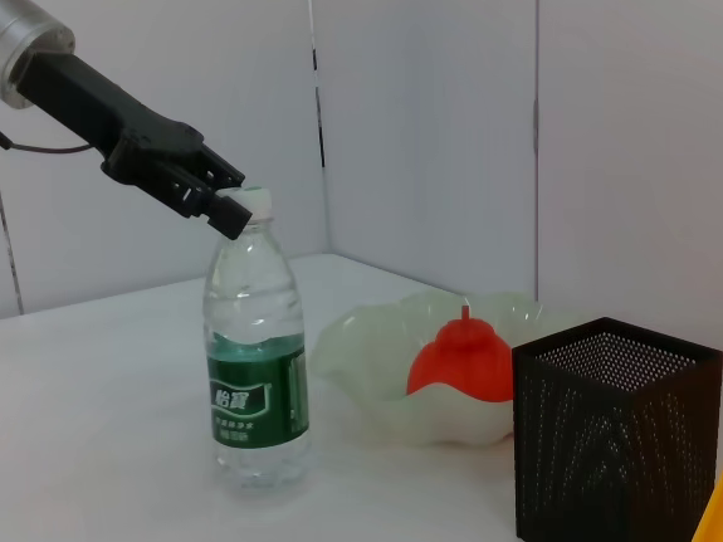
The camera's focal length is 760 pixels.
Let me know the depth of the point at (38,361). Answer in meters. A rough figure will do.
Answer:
Somewhere near 0.73 meters.
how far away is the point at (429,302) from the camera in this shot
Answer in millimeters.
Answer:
Around 653 millimeters.
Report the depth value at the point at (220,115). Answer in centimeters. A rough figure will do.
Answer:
96 centimeters from the camera.
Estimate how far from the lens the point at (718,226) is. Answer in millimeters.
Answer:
Looks like 571 millimeters.
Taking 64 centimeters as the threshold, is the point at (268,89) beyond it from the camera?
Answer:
Yes.
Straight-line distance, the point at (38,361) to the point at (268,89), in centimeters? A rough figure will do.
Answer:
Approximately 45 centimeters.
